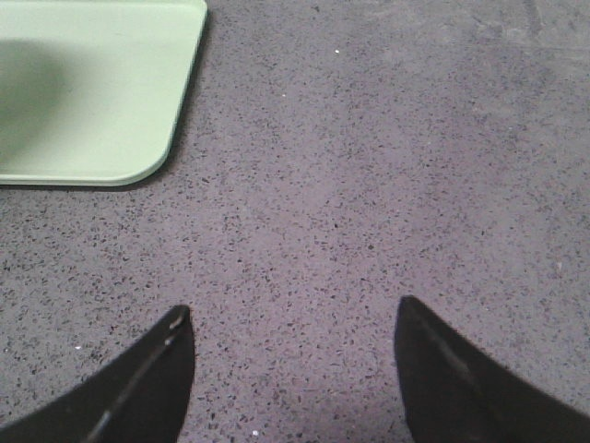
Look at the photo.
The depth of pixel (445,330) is 9.5 centimeters.
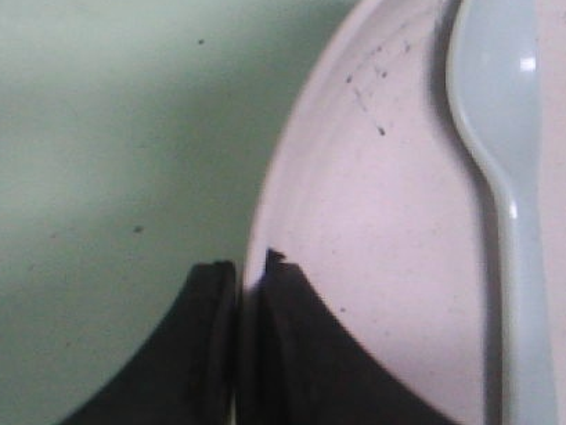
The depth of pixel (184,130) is 22.5 centimeters.
